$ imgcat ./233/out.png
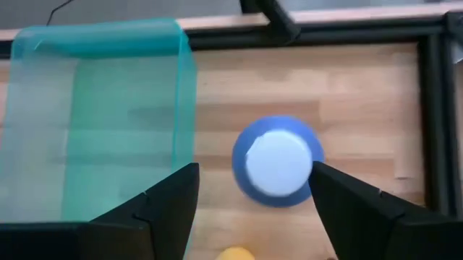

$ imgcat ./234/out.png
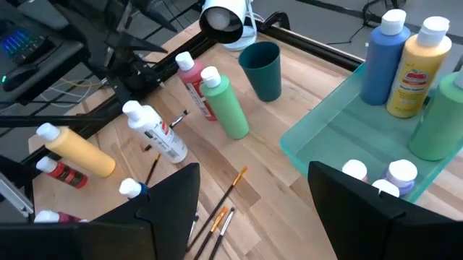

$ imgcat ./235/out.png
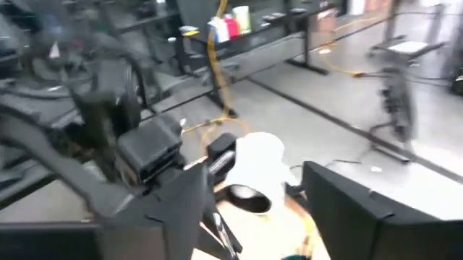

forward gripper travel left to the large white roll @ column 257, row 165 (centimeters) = 32.6
